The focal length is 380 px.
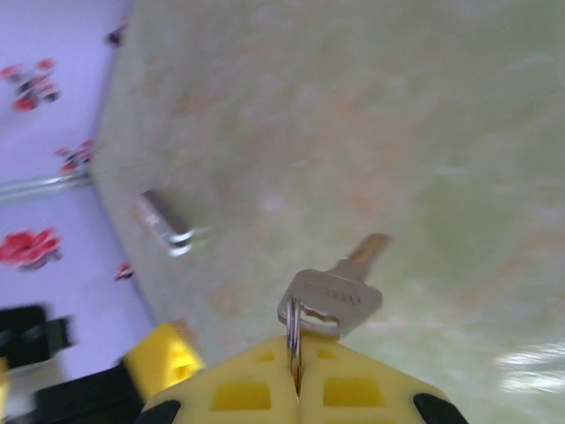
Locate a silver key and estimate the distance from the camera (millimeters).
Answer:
[336, 288], 111 millimeters

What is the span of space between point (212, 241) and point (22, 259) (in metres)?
0.506

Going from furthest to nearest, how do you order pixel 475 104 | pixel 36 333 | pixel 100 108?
1. pixel 100 108
2. pixel 36 333
3. pixel 475 104

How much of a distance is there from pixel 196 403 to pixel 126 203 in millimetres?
656

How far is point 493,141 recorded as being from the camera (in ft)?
0.669

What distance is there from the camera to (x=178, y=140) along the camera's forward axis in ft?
1.528

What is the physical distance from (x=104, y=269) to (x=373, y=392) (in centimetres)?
84.9

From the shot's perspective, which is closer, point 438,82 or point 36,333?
point 438,82

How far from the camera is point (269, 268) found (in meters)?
0.397

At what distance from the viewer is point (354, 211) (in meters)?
0.292

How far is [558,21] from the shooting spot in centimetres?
17.0

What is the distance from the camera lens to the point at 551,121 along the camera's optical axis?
0.597ft

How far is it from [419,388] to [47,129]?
754 mm

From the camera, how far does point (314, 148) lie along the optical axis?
0.303 metres

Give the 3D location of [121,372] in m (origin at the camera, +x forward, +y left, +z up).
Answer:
(0.258, 0.110, -0.109)

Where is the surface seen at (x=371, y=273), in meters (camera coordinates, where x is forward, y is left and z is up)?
(0.295, -0.070, -0.048)

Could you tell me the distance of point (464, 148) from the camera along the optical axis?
0.217m

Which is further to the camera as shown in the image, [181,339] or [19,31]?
[19,31]
